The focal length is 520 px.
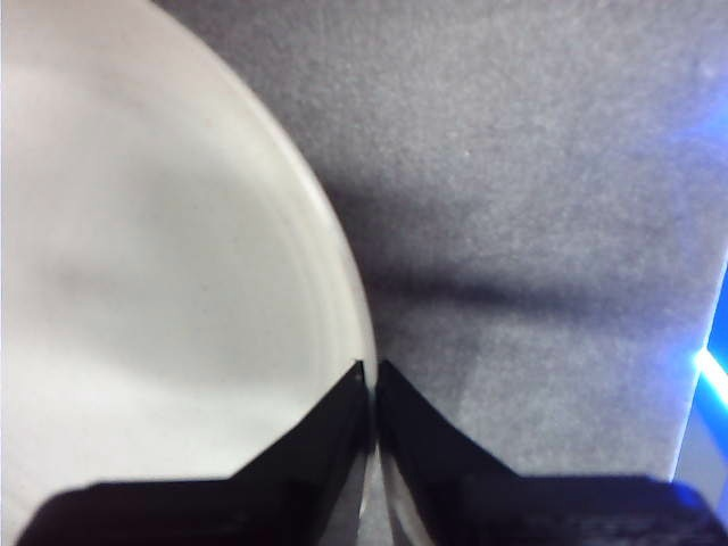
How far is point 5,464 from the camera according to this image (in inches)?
6.68

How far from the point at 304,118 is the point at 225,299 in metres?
0.06

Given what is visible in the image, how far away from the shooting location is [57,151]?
0.15m

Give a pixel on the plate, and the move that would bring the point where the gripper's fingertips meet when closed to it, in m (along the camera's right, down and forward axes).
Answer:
(149,286), offset (-0.066, -0.023, 0.021)

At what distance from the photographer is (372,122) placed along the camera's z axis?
0.15m

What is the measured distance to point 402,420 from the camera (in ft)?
0.32

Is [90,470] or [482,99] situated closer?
[482,99]

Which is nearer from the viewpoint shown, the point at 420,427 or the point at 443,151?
the point at 420,427

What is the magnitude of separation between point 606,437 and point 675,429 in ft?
0.06

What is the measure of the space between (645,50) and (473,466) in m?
0.12

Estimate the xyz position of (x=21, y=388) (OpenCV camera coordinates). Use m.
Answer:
(-0.112, 0.037, 0.165)

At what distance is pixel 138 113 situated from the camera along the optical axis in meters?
0.14

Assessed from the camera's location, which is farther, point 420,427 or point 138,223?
point 138,223

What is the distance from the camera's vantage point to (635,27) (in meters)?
0.13

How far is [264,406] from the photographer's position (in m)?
0.15

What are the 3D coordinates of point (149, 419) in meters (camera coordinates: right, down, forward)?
(-0.069, 0.045, 0.161)

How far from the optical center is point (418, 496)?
7.7 cm

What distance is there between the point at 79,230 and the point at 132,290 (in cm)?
2.3
